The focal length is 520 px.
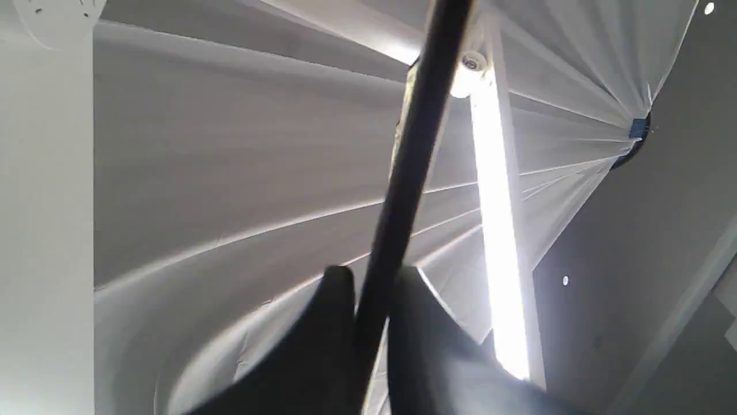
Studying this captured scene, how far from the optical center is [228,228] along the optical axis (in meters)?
1.459

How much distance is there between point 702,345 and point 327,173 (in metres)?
2.899

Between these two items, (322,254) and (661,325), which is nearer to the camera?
(322,254)

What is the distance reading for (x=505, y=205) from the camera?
1.031 feet

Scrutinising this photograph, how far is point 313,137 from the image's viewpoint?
4.448ft

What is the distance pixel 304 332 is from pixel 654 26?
1487mm

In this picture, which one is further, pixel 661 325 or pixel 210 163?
pixel 661 325

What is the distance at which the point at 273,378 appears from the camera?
7.1cm

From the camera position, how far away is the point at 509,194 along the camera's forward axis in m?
0.314

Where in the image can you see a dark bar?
(403, 185)

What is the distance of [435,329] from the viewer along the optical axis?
86 mm

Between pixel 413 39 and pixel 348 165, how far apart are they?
105.9 centimetres

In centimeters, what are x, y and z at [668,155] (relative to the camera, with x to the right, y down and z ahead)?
(163.0, -11.3, 278.4)

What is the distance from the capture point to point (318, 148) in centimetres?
137.3

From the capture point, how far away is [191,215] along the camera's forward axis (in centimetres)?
142.6

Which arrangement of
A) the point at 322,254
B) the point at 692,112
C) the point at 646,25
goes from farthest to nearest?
the point at 692,112, the point at 322,254, the point at 646,25

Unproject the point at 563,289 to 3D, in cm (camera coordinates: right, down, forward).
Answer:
(144.4, 80.7, 374.2)

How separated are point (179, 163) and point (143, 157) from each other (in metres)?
0.089
